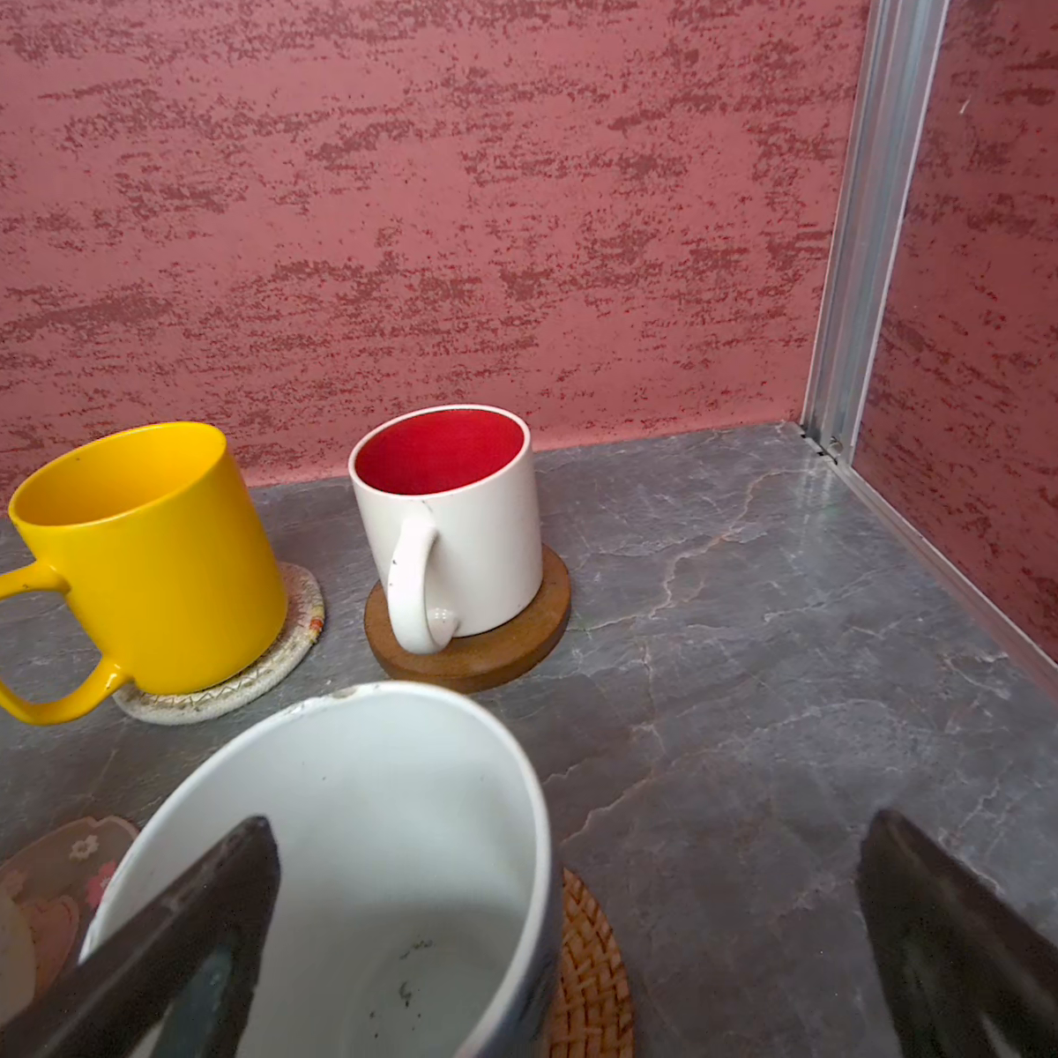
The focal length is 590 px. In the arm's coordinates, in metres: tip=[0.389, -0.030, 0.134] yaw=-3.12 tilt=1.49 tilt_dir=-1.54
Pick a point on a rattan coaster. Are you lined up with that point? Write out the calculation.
Rattan coaster: at (596, 1004)
Going straight down, the gripper lands at: (558, 896)
Offset right in the picture ≈ 0.003 m
Offset up in the picture ≈ 0.025 m (as if seen from straight overhead; perspective puts the point's pixel below the landing spot)
Picture right, in the arm's axes = (cos(yaw), sin(yaw)) = (cos(-3.12), sin(-3.12)) = (-1.000, -0.022)
Picture up, in the arm's axes = (-sin(yaw), cos(yaw)) = (0.022, -1.000)
Move = offset right * picture right + offset up * picture up = 0.003 * (-1.000, -0.022) + 0.025 * (0.022, -1.000) = (-0.002, -0.025) m
Goal = tip + move = (0.389, -0.030) + (-0.002, -0.025) = (0.387, -0.055) m
Length of the move = sqrt((-0.002)^2 + (-0.025)^2) = 0.025 m
Lined up (within 0.02 m)? 0.025 >= 0.02, so no
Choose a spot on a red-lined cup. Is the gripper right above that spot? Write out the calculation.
Red-lined cup: at (443, 468)
Going straight down, the gripper lands at: (558, 896)
Offset right in the picture ≈ -0.064 m
Offset up in the picture ≈ 0.229 m
Picture right, in the arm's axes = (cos(yaw), sin(yaw)) = (cos(-3.12), sin(-3.12)) = (-1.000, -0.022)
Picture up, in the arm's axes = (-sin(yaw), cos(yaw)) = (0.022, -1.000)
Move = offset right * picture right + offset up * picture up = -0.064 * (-1.000, -0.022) + 0.229 * (0.022, -1.000) = (0.069, -0.228) m
Goal = tip + move = (0.389, -0.030) + (0.069, -0.228) = (0.458, -0.258) m
Length of the move = sqrt(0.069^2 + (-0.228)^2) = 0.238 m
Lined up (within 0.02 m)? 0.238 >= 0.02, so no
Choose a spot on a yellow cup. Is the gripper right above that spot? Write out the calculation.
Yellow cup: at (137, 523)
Going straight down, the gripper lands at: (558, 896)
Offset right in the picture ≈ -0.161 m
Offset up in the picture ≈ 0.139 m
Picture right, in the arm's axes = (cos(yaw), sin(yaw)) = (cos(-3.12), sin(-3.12)) = (-1.000, -0.022)
Picture up, in the arm's axes = (-sin(yaw), cos(yaw)) = (0.022, -1.000)
Move = offset right * picture right + offset up * picture up = -0.161 * (-1.000, -0.022) + 0.139 * (0.022, -1.000) = (0.164, -0.135) m
Goal = tip + move = (0.389, -0.030) + (0.164, -0.135) = (0.553, -0.165) m
Length of the move = sqrt(0.164^2 + (-0.135)^2) = 0.212 m
Lined up (within 0.02 m)? 0.212 >= 0.02, so no
